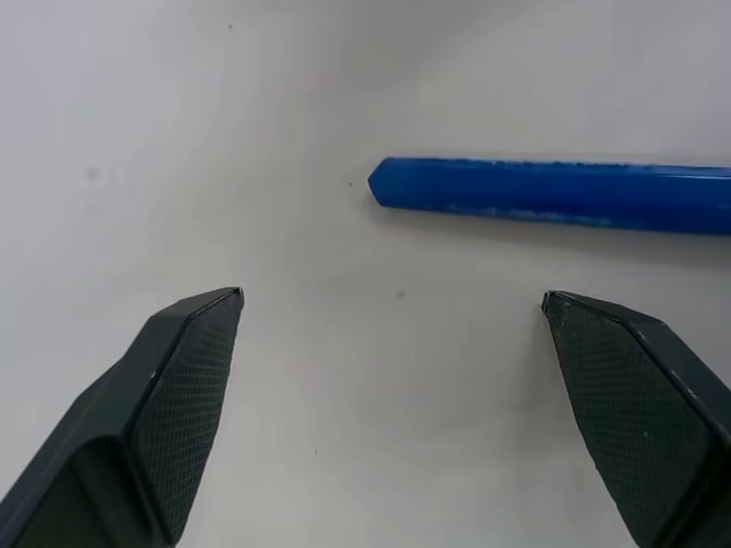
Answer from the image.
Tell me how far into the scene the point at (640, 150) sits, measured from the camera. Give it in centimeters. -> Roughly 9.9 centimeters from the viewpoint.
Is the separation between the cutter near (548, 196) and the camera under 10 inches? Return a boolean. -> true
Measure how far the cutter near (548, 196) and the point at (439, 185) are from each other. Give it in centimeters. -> Around 2.6 centimeters, point to point.
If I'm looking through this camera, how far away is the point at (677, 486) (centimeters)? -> It's about 6.2 centimeters away.
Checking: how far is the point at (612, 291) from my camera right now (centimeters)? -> Its depth is about 9.6 centimeters.
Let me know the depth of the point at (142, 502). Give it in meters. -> Looks like 0.061 meters.
